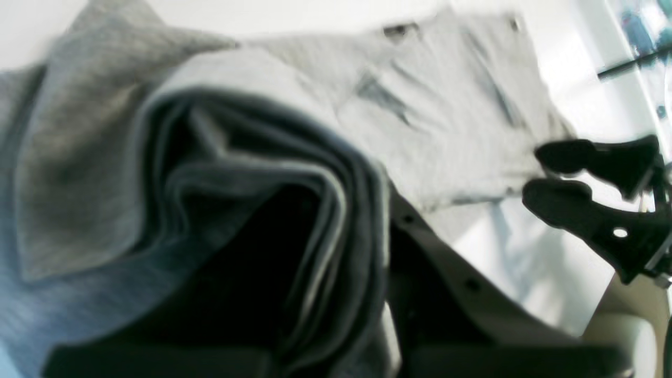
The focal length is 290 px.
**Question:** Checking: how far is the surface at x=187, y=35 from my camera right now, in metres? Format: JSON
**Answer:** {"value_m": 0.128}

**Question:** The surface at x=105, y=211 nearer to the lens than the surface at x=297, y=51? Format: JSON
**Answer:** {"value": true}

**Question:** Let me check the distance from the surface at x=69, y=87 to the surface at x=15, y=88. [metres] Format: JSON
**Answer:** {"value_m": 0.023}

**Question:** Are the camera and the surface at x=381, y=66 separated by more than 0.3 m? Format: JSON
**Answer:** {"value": false}

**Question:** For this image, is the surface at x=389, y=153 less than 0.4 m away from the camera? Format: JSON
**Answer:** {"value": true}

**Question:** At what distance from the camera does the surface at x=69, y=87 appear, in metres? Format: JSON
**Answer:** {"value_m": 0.102}

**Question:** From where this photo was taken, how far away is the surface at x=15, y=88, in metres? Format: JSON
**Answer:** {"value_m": 0.104}

